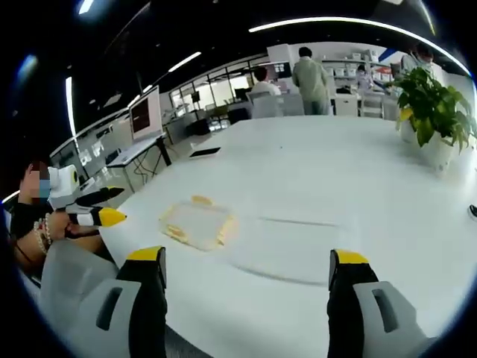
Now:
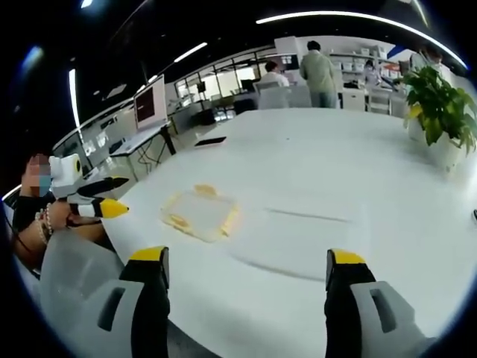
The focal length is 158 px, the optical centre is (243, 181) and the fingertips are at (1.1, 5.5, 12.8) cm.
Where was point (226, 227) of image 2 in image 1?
[222, 236]
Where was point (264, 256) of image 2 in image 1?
[260, 263]
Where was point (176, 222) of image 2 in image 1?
[173, 232]
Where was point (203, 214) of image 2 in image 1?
[199, 224]
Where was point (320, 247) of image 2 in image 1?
[316, 253]
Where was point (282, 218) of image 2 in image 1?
[277, 225]
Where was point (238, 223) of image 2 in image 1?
[234, 232]
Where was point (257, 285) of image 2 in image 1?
[255, 291]
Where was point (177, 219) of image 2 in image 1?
[174, 229]
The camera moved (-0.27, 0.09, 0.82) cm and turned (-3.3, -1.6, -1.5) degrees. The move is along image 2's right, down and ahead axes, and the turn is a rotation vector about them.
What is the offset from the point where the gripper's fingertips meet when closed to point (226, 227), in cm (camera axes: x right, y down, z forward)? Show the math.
In image 1: (222, 236)
Lens distortion: small
With the camera's turn undone = (222, 236) rotated by (3.3, 1.6, 1.5) degrees = (226, 225)
Disparity in y = 225 - 227 = -2 px, too small to triangulate
Estimated depth ≈ 27.0 cm
Right of the camera ≈ -3.0 cm
Down from the camera ≈ 8.2 cm
Offset = (right, down, depth) - fingertips = (-3.0, 8.2, 27.0) - (1.1, 5.5, 12.8) = (-4.1, 2.7, 14.2) cm
Would closing now pinch that exact spot? no
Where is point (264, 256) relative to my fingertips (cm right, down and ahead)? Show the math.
In image 1: (260, 263)
Lens distortion: small
With the camera's turn undone = (260, 263) rotated by (3.3, 1.6, 1.5) degrees = (262, 252)
Disparity in y = 252 - 256 = -4 px, too small to triangulate
Estimated depth ≈ 21.2 cm
Right of the camera ≈ 3.0 cm
Down from the camera ≈ 10.9 cm
Offset = (right, down, depth) - fingertips = (3.0, 10.9, 21.2) - (1.1, 5.5, 12.8) = (1.9, 5.4, 8.4) cm
Would closing now pinch that exact spot? no
